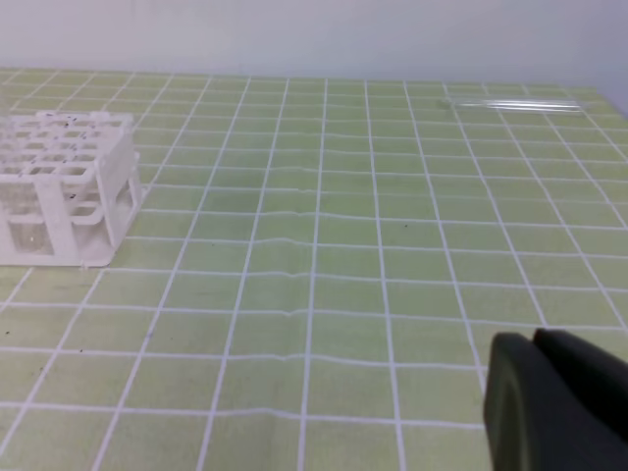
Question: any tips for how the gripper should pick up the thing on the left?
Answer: grip gently by its sides, keep level

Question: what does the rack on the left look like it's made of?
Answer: It looks like white plastic.

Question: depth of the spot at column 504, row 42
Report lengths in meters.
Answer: 0.718m, roughly.

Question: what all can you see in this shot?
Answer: A white rack-like object with holes, a flat clear or whitish strip at the back, a green surface with a white grid, a pale wall and a dark gripper part.

